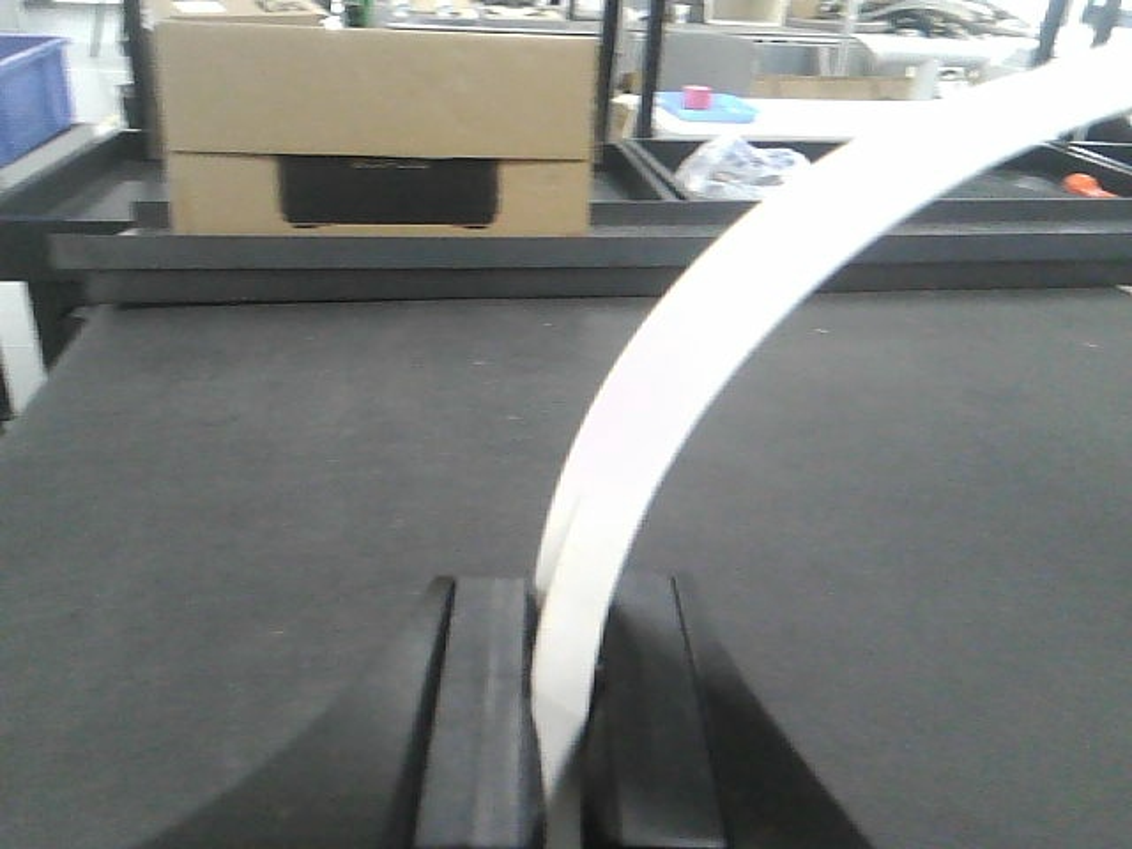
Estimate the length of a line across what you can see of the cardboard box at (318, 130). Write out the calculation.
True span ≈ 44.4 cm
Edges: (164, 127), (590, 138)
Span in pixels = √((590 − 164)² + (138 − 127)²) = 426 px
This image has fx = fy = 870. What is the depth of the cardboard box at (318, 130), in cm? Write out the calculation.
Distance = focal length × true span ÷ span in pixels = 870 × 44.4 ÷ 426 = 90.7 cm
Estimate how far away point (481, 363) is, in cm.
89.0
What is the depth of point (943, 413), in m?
0.846
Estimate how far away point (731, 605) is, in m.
0.584
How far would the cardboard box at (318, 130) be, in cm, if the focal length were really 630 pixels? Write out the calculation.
Distance = focal length × true span ÷ span in pixels = 630 × 44.4 ÷ 426 = 65.7 cm
